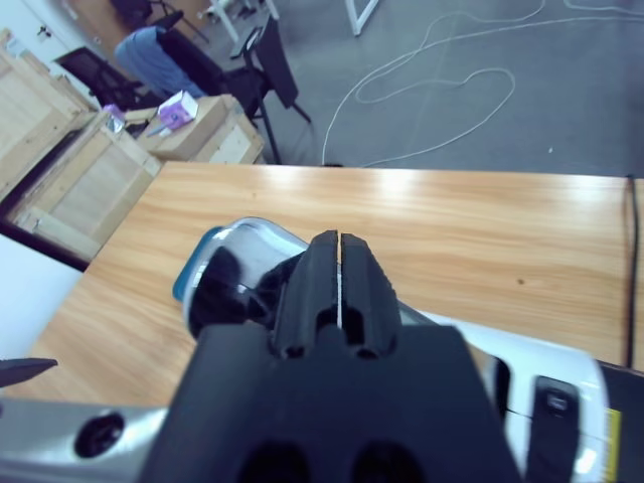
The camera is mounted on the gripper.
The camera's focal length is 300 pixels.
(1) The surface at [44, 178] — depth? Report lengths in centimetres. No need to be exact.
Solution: ~84 cm
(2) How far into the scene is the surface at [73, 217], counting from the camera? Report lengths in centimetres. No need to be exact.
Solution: ~91 cm
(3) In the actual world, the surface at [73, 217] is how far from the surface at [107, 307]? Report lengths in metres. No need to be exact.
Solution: ~0.47 m
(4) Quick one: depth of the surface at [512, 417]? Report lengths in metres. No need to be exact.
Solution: ~0.14 m
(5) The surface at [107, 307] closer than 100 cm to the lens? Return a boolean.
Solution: true
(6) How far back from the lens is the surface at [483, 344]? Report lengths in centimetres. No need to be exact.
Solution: ~17 cm
